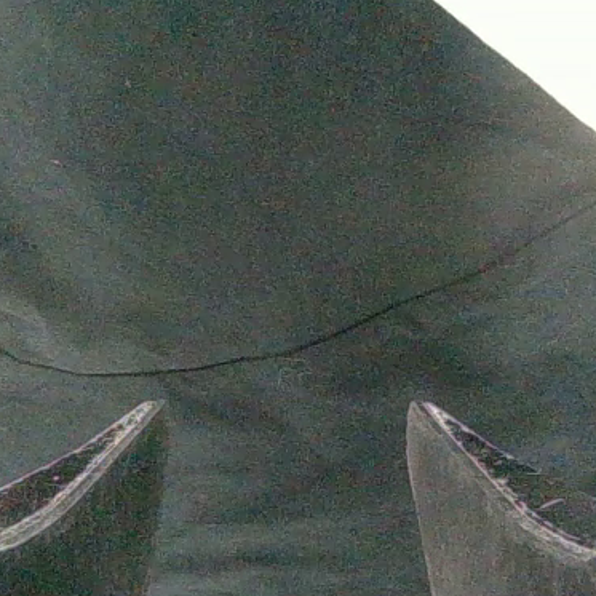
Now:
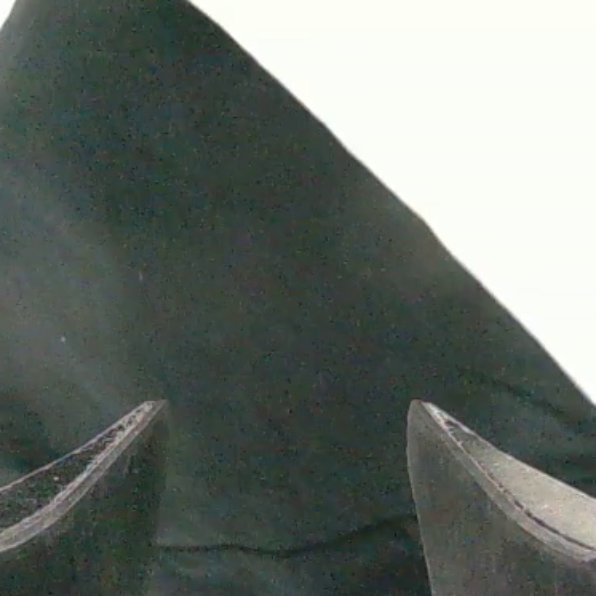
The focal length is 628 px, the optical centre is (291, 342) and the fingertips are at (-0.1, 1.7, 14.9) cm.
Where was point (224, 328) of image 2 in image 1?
[216, 123]
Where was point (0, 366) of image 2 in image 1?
out of view
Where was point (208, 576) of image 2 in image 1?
[215, 394]
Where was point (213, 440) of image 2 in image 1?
[211, 245]
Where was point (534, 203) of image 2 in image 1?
out of view
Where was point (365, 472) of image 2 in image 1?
[368, 248]
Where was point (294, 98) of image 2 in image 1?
out of view
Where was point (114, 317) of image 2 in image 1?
[105, 130]
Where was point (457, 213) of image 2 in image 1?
out of view
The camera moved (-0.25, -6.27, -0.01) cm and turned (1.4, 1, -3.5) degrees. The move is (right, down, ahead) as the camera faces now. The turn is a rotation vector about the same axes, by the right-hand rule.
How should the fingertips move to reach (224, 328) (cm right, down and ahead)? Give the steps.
Same point in image 1: (216, 123)
Lens distortion: small
Without the rotation = (216, 123) rotated by (-1.4, -1, 3.5) degrees = (219, 135)
Shift in y = 135 - 328 = -193 px
Pixels from centre = 135 - 342 = -207 px
Depth = (focal length * move down - pixels from centre * move ahead) / shift = (628 * (-6.27) - (-207) * (-0.01)) / (-193) = (-3937.56 - 2.07) / (-193) = -3939.63 / (-193) = 20.4 cm
Right of the camera = (x - centre x) * depth / focal length = (224 - 291) * 20.4 / 628 = -2.2 cm
Down from the camera = (y - centre y) * depth / focal length = (328 - 342) * 20.4 / 628 = -0.5 cm
From the fingertips = (right, down, depth) - fingertips = (-2.2, -0.5, 20.4) - (-0.1, 1.7, 14.9) = (-2.1, -2.2, 5.5) cm
Between the fingers? no
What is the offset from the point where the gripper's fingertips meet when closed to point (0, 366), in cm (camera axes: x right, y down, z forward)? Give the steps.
Same point in image 1: out of view, so can't triangulate
Depth by eye ≈ 23.5 cm
Right of the camera = (x - centre x) * depth / focal length = (0 - 291) * 23.5 / 628 = -10.9 cm
Down from the camera = (y - centre y) * depth / focal length = (366 - 342) * 23.5 / 628 = 0.9 cm
From the fingertips = (right, down, depth) - fingertips = (-10.9, 0.9, 23.5) - (-0.1, 1.7, 14.9) = (-10.8, -0.8, 8.6) cm
Between the fingers? no
